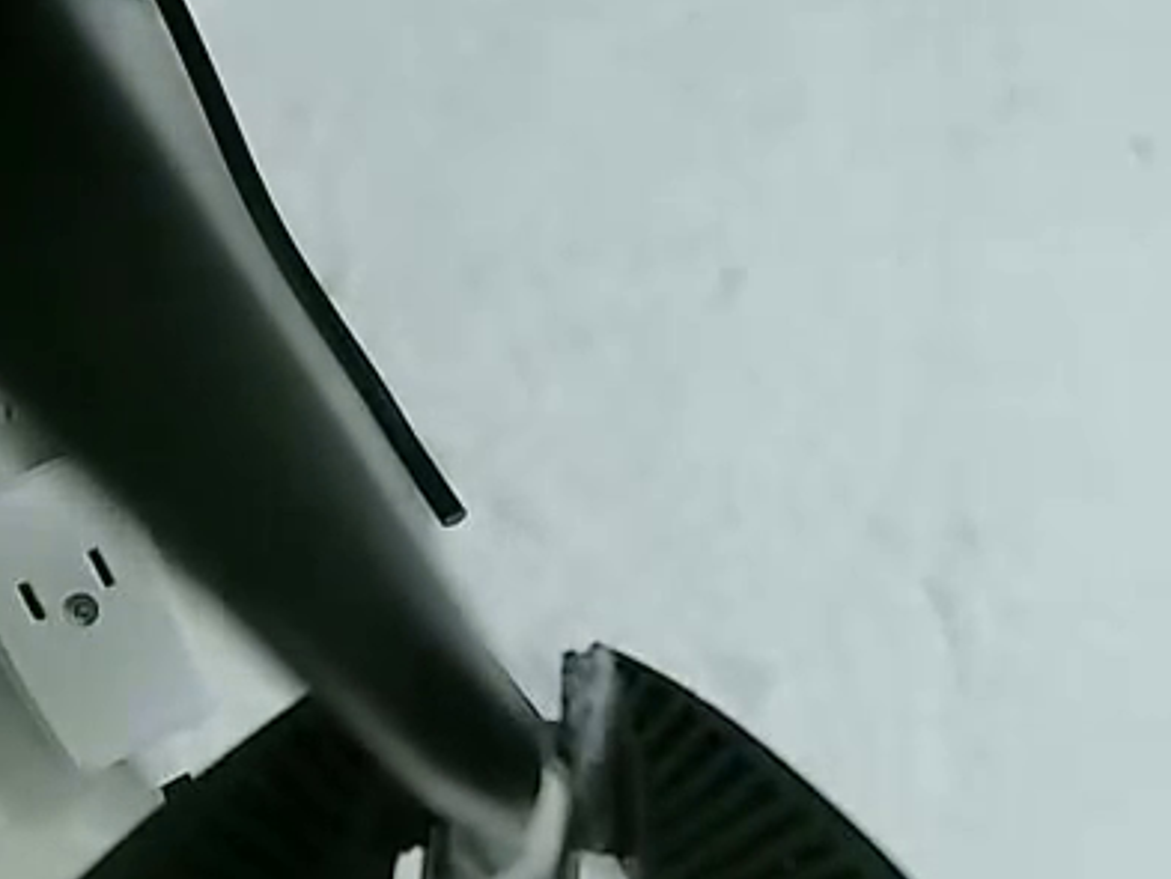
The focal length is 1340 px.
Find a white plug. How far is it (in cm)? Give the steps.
Pixel: (64, 579)
Edges: (13, 482), (154, 748)
Size in the image = sqrt((154 - 13)^2 + (748 - 482)^2) = 301 px
Actual size: about 4.9 cm
Distance = focal length * actual size / size in the image = 1340 * 4.9 / 301 = 21.8 cm
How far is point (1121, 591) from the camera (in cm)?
27.5
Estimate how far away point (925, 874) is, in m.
0.250
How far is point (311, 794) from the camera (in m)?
0.111
